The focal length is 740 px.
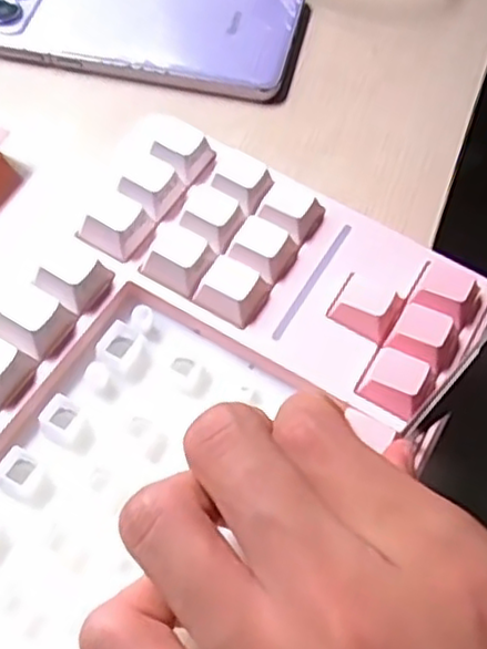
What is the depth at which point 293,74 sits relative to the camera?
12.59 inches

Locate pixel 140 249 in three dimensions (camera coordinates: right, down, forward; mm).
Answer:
(-33, -23, 234)

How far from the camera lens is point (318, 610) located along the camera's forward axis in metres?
0.139

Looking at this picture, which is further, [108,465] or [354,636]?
[108,465]

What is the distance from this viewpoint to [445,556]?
0.143 meters

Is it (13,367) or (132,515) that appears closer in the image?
(132,515)

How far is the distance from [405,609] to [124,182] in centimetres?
15.4

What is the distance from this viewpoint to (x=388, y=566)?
0.470ft

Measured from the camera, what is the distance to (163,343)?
227 mm

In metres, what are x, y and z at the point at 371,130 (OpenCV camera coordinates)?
(0.052, -0.079, 0.313)

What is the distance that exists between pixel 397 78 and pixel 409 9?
0.047 meters

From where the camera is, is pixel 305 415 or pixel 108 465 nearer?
pixel 305 415

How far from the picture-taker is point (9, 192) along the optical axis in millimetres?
281

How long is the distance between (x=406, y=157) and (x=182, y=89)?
95mm

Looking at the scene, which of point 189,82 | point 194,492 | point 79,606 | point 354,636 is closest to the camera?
point 354,636

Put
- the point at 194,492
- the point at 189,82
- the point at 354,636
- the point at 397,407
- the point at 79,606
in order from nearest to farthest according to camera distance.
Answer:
the point at 354,636 < the point at 194,492 < the point at 79,606 < the point at 397,407 < the point at 189,82

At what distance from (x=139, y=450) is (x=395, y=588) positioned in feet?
0.294

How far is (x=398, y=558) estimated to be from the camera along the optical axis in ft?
0.472

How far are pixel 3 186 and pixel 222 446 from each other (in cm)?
17.0

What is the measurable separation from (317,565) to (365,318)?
0.321 feet

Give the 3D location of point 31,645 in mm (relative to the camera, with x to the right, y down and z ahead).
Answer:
(-52, 79, 176)

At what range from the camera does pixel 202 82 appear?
31.0 cm

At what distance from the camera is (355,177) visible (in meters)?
0.298
